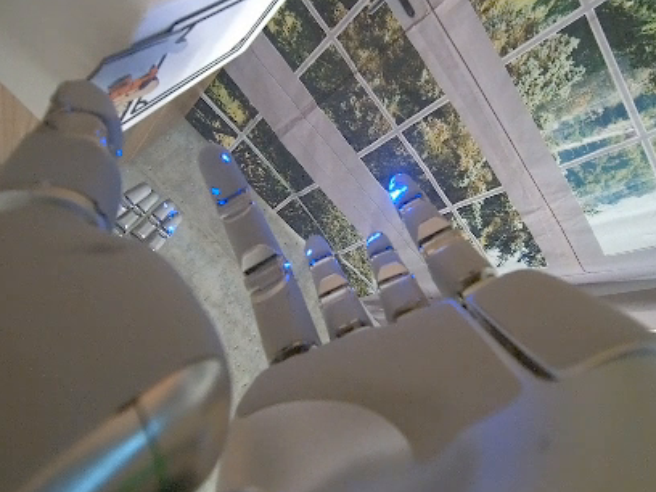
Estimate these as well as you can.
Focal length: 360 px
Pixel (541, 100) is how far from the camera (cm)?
54.1 cm from the camera.

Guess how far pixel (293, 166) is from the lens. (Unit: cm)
The camera is 90.3 cm from pixel (293, 166).

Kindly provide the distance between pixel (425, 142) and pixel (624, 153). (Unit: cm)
They're about 31.4 cm apart.

